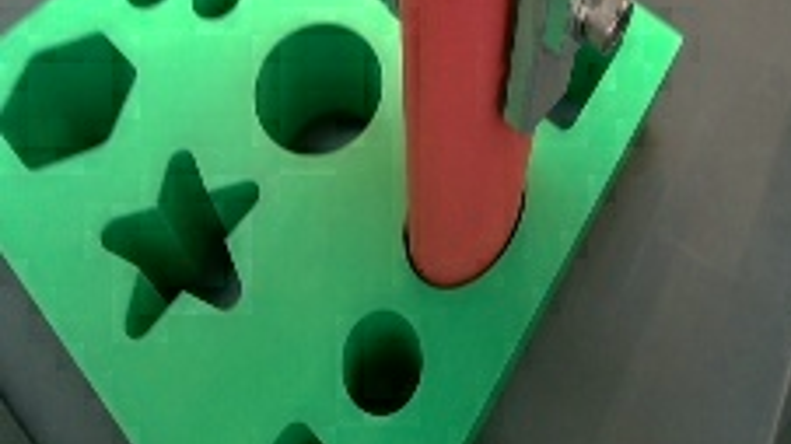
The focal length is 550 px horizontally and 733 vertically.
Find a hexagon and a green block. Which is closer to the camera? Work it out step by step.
Hexagon: pixel (71, 99), depth ≈ 24.9 cm
Green block: pixel (204, 145), depth ≈ 21.6 cm
Compare the depths: 21.6 < 24.9
Closer to the camera: green block
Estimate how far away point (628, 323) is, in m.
0.244
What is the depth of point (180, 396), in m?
0.176
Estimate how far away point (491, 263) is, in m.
0.199
